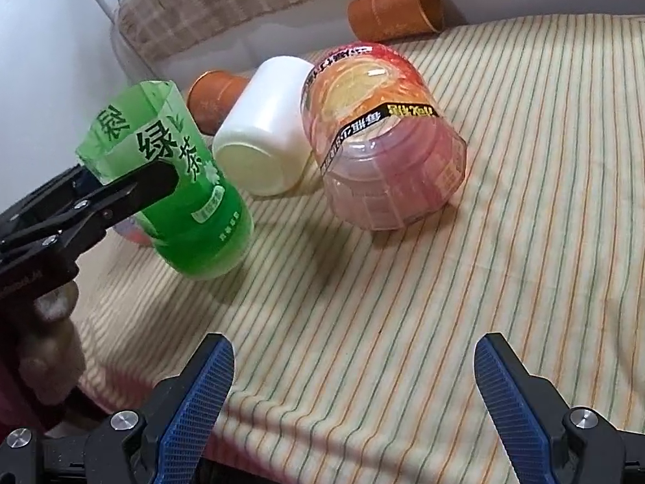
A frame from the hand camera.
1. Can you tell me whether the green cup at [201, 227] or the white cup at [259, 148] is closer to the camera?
green cup
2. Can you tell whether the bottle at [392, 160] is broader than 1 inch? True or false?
True
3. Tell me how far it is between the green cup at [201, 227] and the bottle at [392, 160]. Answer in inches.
4.2
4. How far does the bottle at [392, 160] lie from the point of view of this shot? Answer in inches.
7.6
